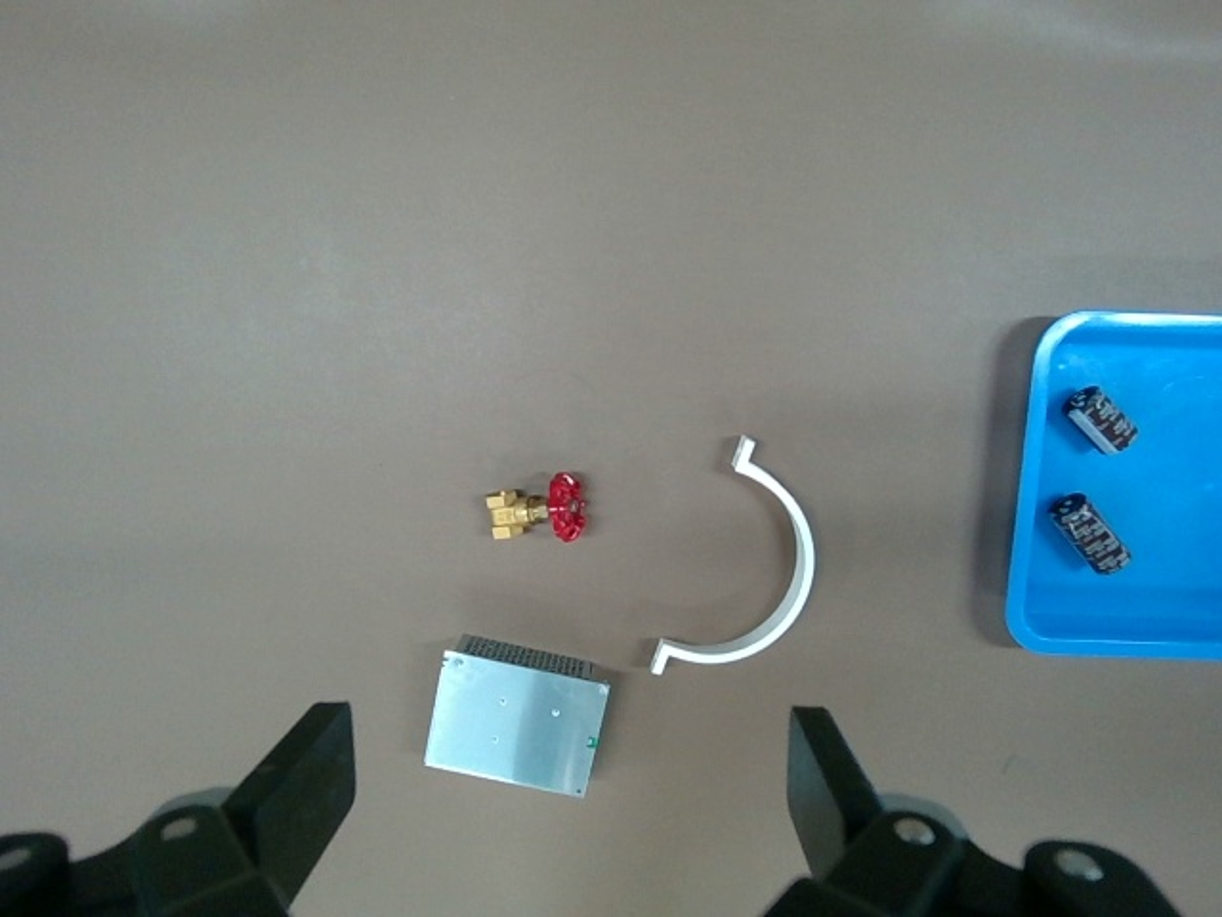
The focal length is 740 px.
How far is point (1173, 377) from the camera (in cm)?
56.6
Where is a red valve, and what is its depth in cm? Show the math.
Pixel: (566, 507)
Edge pixels: (566, 472), (566, 541)
Size in pixels = 541 - 472 = 69 px
True size: about 5.1 cm
Depth = focal length * true size / size in pixels = 740 * 5.1 / 69 = 54.7 cm
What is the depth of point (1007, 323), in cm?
56.3
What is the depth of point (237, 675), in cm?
60.7
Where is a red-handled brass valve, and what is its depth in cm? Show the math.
Pixel: (516, 514)
Edge pixels: (487, 507), (583, 507)
Size in pixels = 583 - 487 = 96 px
True size: about 7.3 cm
Depth = focal length * true size / size in pixels = 740 * 7.3 / 96 = 56.3 cm
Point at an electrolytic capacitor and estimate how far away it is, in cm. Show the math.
Pixel: (1075, 514)
Edge pixels: (1062, 499), (1117, 570)
Size in pixels = sqrt((1117 - 1062)^2 + (570 - 499)^2) = 90 px
True size: about 6.8 cm
Depth = focal length * true size / size in pixels = 740 * 6.8 / 90 = 55.9 cm
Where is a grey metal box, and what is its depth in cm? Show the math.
Pixel: (520, 711)
Edge pixels: (436, 698), (599, 731)
Size in pixels = sqrt((599 - 436)^2 + (731 - 698)^2) = 166 px
True size: about 12.8 cm
Depth = focal length * true size / size in pixels = 740 * 12.8 / 166 = 57.1 cm
